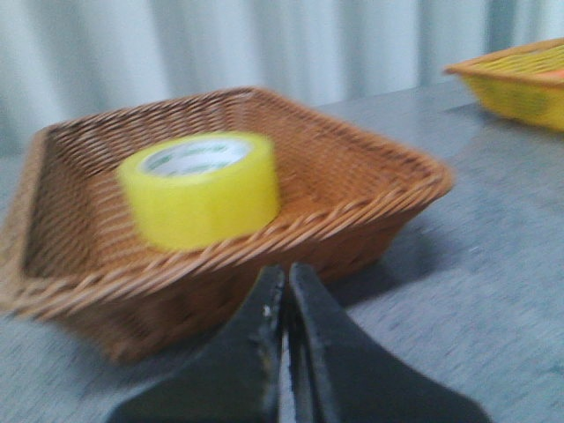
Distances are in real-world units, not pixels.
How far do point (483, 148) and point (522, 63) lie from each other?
195 millimetres

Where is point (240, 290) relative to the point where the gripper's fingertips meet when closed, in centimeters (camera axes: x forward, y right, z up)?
(10.2, -2.1, -1.6)

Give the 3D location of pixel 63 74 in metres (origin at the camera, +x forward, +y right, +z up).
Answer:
(0.583, -0.291, 0.159)

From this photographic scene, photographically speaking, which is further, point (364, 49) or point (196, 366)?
point (364, 49)

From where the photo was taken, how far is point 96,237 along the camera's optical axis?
0.326 m

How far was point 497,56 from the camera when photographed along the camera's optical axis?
54.4cm

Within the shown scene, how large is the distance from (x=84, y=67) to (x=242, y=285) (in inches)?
20.17

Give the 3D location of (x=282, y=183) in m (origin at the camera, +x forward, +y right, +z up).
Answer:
(0.377, 0.000, 0.009)

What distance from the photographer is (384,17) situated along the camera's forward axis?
69.4cm

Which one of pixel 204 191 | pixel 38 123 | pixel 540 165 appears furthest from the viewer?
pixel 38 123

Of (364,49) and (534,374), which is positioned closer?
(534,374)

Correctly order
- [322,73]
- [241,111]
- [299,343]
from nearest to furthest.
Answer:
1. [299,343]
2. [241,111]
3. [322,73]

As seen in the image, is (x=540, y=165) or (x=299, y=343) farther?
(x=540, y=165)

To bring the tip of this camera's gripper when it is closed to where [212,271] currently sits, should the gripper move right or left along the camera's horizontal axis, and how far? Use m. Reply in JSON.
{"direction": "left", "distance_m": 0.030}

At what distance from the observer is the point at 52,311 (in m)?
0.167

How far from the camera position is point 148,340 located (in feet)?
0.714

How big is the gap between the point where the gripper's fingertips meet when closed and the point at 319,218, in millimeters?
97

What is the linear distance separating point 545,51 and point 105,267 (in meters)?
0.582

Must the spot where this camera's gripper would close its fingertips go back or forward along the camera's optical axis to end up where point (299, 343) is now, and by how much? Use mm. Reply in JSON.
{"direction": "back", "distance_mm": 26}

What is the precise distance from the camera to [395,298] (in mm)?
248

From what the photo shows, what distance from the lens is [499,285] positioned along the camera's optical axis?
9.84 inches

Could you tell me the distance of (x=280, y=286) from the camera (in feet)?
0.324

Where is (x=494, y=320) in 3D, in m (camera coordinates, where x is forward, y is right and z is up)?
(0.226, 0.109, -0.065)

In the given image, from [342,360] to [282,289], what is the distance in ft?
0.105

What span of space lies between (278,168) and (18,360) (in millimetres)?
249

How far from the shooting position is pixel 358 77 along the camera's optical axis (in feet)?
2.352

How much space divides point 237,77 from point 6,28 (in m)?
0.299
